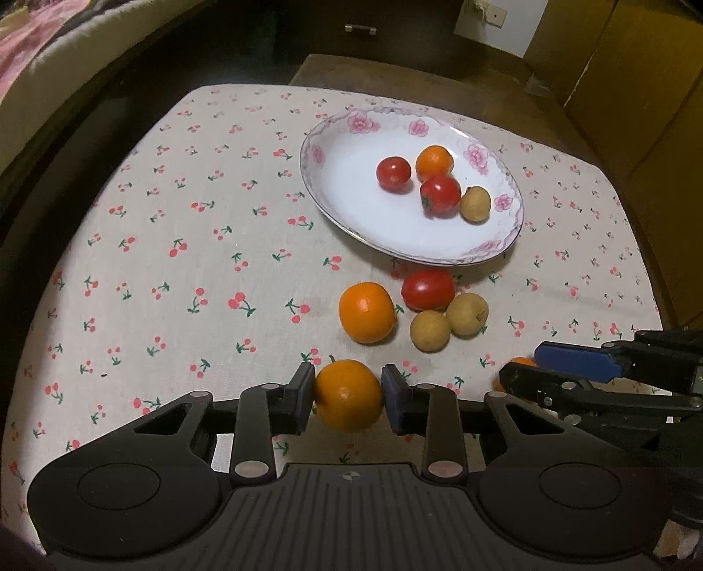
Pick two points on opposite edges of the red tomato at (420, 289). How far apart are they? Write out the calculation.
Physical size ≈ 3.7 cm
Edges: (400, 291), (455, 287)
Apparent size = √((455 - 400)² + (291 - 287)²) = 55 px
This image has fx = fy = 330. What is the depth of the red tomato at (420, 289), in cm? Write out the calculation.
Distance = focal length × physical size / apparent size = 330 × 3.7 / 55 = 22.2 cm
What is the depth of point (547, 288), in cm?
24.5
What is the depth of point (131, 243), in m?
0.21
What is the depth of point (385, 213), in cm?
24.9
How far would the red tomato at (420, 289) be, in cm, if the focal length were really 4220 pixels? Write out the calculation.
Distance = focal length × physical size / apparent size = 4220 × 3.7 / 55 = 283.9 cm
